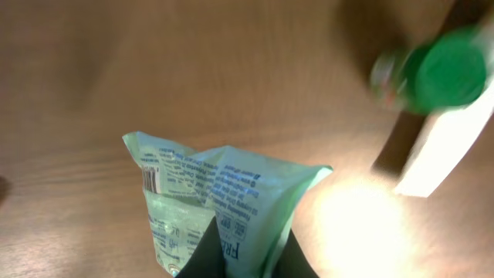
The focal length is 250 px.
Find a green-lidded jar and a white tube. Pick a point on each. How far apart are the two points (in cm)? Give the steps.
Green-lidded jar: at (444, 68), depth ≈ 20.8 cm
White tube: at (447, 150), depth ≈ 28.3 cm
Difference across the image ≈ 9.7 cm
Depth difference = 28.3 − 20.8 = 7.5 cm
Total distance = √(difference across the image² + depth difference²) = √(9.7² + 7.5²) = 12.3 cm
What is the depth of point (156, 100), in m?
0.284
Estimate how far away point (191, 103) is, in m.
0.287
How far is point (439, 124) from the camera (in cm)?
27.5
